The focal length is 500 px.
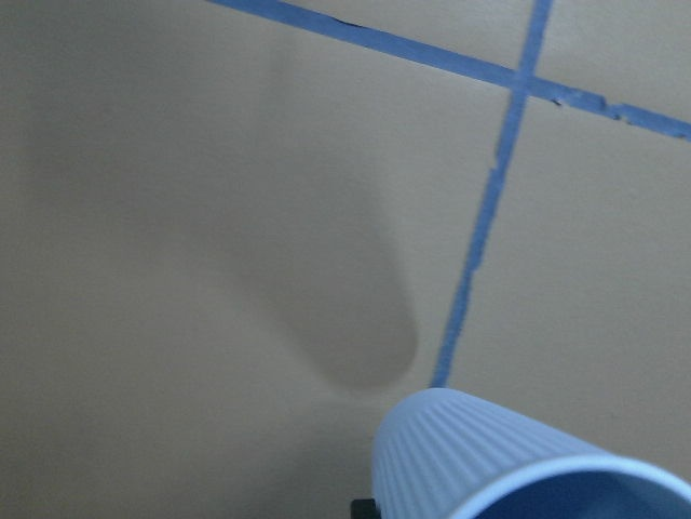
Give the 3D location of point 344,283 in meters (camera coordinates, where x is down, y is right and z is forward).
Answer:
(0.011, -0.001, 0.266)

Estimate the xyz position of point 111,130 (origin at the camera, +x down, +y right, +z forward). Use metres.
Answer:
(-0.064, -0.114, 0.243)

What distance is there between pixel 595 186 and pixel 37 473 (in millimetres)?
332

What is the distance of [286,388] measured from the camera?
10.54 inches

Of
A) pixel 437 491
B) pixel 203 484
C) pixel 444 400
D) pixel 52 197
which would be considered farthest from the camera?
pixel 203 484

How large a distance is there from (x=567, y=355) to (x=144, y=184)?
0.245m

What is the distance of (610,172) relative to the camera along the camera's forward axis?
27.6cm

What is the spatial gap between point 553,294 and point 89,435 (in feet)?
0.848

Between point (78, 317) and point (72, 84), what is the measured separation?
113mm

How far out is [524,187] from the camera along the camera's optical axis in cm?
27.1

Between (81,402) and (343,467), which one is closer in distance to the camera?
(81,402)

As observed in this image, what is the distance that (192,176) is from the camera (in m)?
0.250

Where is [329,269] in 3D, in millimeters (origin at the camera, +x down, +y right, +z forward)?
(4, -9, 264)

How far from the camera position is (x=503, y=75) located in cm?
26.4

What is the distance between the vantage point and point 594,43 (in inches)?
10.53

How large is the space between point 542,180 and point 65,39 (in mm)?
249

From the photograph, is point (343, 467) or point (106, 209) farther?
point (343, 467)

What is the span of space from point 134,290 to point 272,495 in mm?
132

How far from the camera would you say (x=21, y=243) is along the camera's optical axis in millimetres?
244

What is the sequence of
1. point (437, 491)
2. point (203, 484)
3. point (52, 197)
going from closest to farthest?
point (437, 491)
point (52, 197)
point (203, 484)

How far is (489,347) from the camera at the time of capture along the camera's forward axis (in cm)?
27.8

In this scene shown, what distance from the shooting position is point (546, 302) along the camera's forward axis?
0.280m
